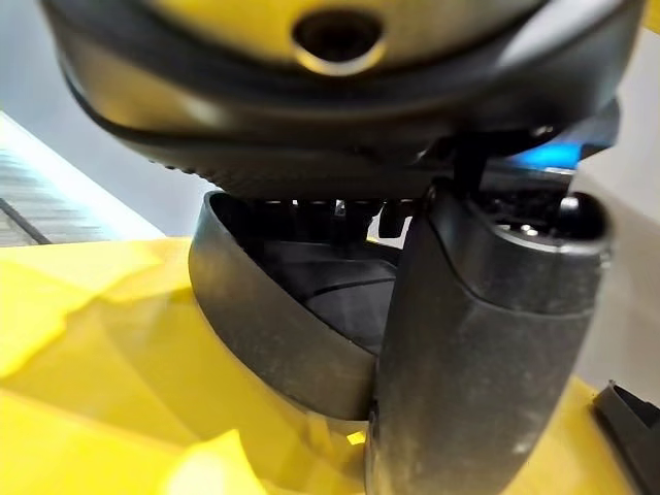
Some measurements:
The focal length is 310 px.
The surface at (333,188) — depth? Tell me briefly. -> Around 8cm.
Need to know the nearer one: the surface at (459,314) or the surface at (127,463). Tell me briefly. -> Looks like the surface at (459,314).
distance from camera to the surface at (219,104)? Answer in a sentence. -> The depth is 5cm.
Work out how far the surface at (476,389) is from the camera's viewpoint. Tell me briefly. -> Approximately 6cm.
